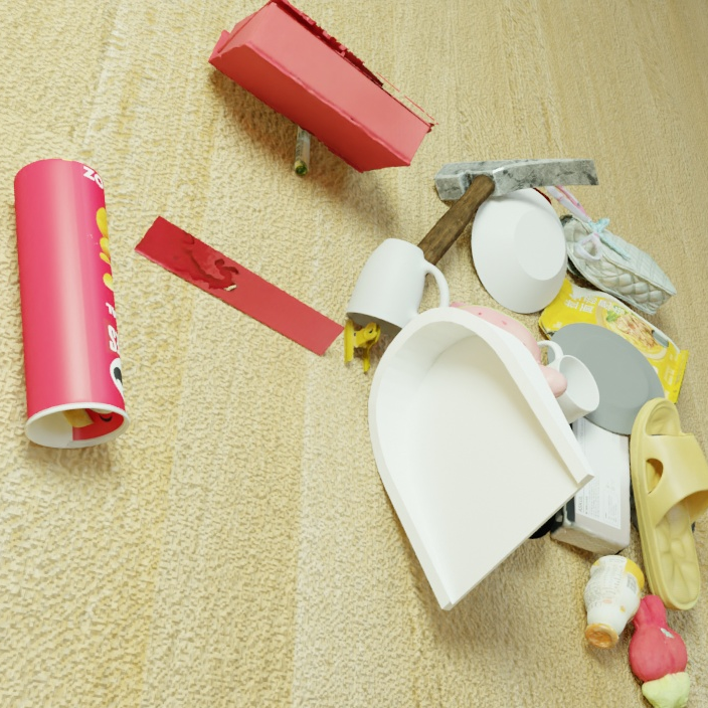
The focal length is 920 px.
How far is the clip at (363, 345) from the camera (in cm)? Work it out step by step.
Edges: (363, 326), (363, 372)
Physical size parallel to the image plane ≈ 4.8 cm
Size in pixels = 372 − 326 = 46 px
Distance from the camera = focal length × physical size / size in pixels = 920 × 4.8 / 46 = 96.0 cm
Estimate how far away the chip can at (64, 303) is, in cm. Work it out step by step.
Edges: (62, 159), (77, 448)
Physical size parallel to the image plane ≈ 22.2 cm
Size in pixels = √((77 − 62)² + (448 − 159)²) = 289 px
Distance from the camera = focal length × physical size / size in pixels = 920 × 22.2 / 289 = 70.7 cm
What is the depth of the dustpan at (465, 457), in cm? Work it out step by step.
Edges: (410, 321), (520, 545)
Physical size parallel to the image plane ≈ 23.3 cm
Size in pixels = √((520 − 410)² + (545 − 321)²) = 250 px
Distance from the camera = focal length × physical size / size in pixels = 920 × 23.3 / 250 = 85.7 cm
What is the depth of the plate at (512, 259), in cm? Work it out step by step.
Edges: (523, 189), (523, 314)
Physical size parallel to the image plane ≈ 16.6 cm
Size in pixels = 314 − 189 = 125 px
Distance from the camera = focal length × physical size / size in pixels = 920 × 16.6 / 125 = 122.2 cm
